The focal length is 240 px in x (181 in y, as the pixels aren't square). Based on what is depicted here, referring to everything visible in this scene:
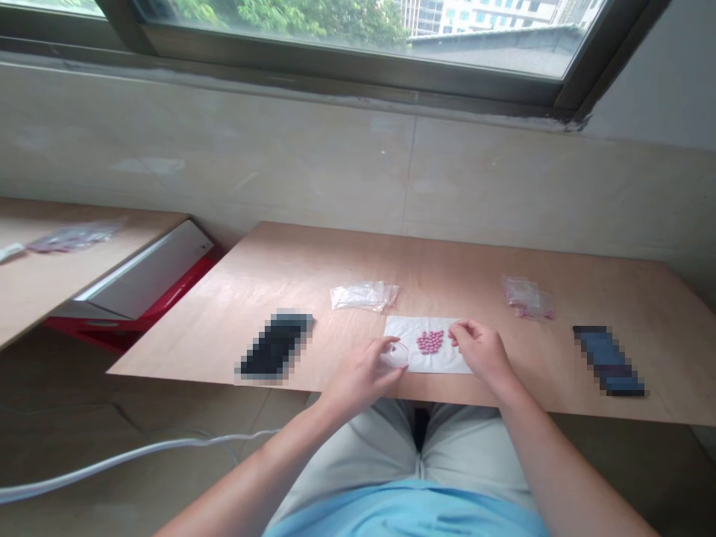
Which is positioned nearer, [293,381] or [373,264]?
[293,381]

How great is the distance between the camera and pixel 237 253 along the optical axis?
68.5cm

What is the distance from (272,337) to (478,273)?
480 millimetres

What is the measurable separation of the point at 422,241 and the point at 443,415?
0.535 meters

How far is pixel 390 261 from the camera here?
62.7 centimetres

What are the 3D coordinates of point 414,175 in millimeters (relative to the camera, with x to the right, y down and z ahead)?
(127, -276, 537)

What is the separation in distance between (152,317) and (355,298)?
539 millimetres

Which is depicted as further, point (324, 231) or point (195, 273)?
point (195, 273)

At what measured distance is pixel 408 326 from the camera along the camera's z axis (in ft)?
1.570

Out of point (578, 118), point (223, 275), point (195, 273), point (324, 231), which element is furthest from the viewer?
point (195, 273)

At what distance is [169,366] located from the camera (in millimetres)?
475

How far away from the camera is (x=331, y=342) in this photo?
0.470 meters

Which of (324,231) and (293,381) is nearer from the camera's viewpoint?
(293,381)

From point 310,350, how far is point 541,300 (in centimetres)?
50.1

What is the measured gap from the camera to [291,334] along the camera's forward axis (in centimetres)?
46.9

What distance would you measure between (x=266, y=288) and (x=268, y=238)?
0.225 metres

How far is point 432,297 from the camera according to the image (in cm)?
52.3

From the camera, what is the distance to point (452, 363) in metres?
0.409

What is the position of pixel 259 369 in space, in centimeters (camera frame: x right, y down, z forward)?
(-14.9, 21.2, 42.6)

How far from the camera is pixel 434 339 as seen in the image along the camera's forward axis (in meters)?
0.449

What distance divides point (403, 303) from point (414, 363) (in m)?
0.158

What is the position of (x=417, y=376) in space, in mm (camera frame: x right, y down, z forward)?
(102, 246, 402)

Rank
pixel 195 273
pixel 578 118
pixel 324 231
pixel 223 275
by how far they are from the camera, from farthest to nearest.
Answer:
pixel 195 273 > pixel 324 231 > pixel 223 275 > pixel 578 118
